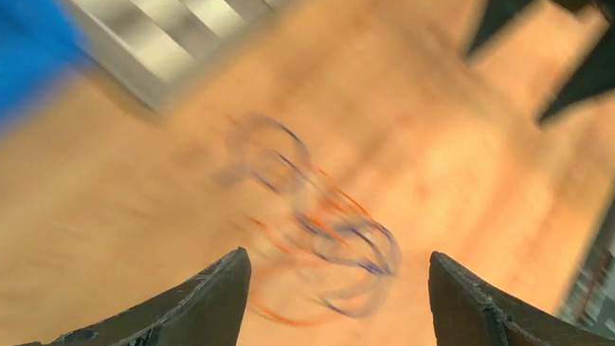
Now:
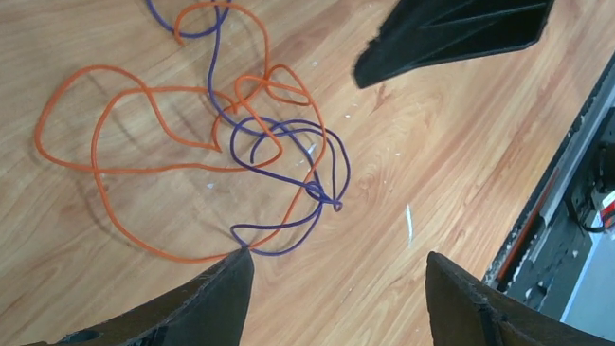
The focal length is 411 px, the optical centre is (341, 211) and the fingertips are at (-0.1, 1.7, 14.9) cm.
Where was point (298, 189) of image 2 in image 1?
[366, 270]
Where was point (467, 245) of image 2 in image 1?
[532, 291]
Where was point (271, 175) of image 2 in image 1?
[347, 263]
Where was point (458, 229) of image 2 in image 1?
[518, 279]
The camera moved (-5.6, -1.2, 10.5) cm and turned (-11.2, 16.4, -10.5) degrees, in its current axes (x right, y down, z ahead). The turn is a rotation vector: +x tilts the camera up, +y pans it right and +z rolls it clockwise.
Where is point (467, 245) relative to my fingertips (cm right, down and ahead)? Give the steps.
Same point in image 1: (532, 291)
Lens distortion: small
Without the rotation = (532, 291) rotated by (11.2, -16.4, 10.5) degrees = (392, 226)
Parallax in x = 392 - 467 = -75 px
Pixels from centre = 392 - 341 = 51 px
Depth = (focal length * move right - pixels from centre * move ahead) / parallax = (411 * (-5.6) - 51 * 10.5) / (-75) = (-2301.6 - 535.5) / (-75) = -2837.1 / (-75) = 37.8 cm
Right of the camera = (x - centre x) * depth / focal length = (467 - 341) * 37.8 / 411 = 11.6 cm
Down from the camera = (y - centre y) * depth / focal length = (245 - 211) * 37.8 / 411 = 3.1 cm
Offset = (right, down, depth) - fingertips = (11.6, 3.1, 37.8) - (-0.1, 1.7, 14.9) = (11.7, 1.4, 22.9) cm
If I closed now, would that point be between the fingertips? no
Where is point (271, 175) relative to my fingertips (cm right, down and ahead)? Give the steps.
Same point in image 1: (347, 263)
Lens distortion: small
Without the rotation = (347, 263) rotated by (11.2, -16.4, 10.5) degrees = (225, 172)
Parallax in x = 225 - 271 = -46 px
Pixels from centre = 225 - 341 = -116 px
Depth = (focal length * move right - pixels from centre * move ahead) / parallax = (411 * (-5.6) - (-116) * 10.5) / (-46) = (-2301.6 - (-1218)) / (-46) = -1083.6 / (-46) = 23.6 cm
Right of the camera = (x - centre x) * depth / focal length = (271 - 341) * 23.6 / 411 = -4.0 cm
Down from the camera = (y - centre y) * depth / focal length = (175 - 211) * 23.6 / 411 = -2.1 cm
Offset = (right, down, depth) - fingertips = (-4.0, -2.1, 23.6) - (-0.1, 1.7, 14.9) = (-3.9, -3.8, 8.7) cm
If I closed now, would that point be between the fingertips? no
